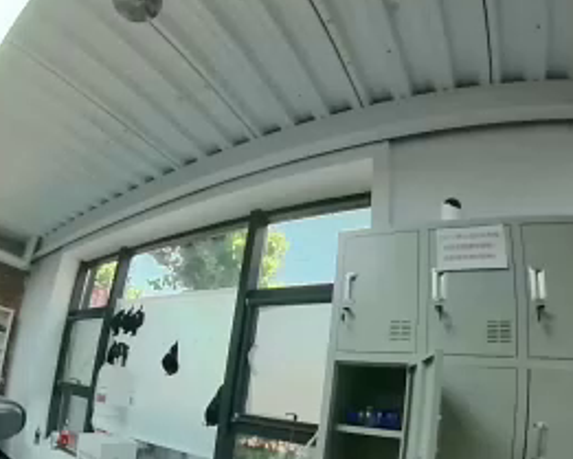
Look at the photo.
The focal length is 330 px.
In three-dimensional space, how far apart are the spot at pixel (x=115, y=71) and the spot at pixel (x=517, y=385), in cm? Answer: They're about 242.2 centimetres apart.
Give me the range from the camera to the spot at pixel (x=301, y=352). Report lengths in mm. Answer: The spot at pixel (x=301, y=352) sits about 1874 millimetres away.
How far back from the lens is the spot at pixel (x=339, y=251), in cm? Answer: The depth is 120.5 centimetres.
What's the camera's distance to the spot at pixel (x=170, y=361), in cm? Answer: Approximately 234.1 centimetres.
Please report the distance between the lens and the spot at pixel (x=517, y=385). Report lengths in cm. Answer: Estimated at 71.5 centimetres.
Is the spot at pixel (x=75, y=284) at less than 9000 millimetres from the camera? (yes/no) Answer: Yes.
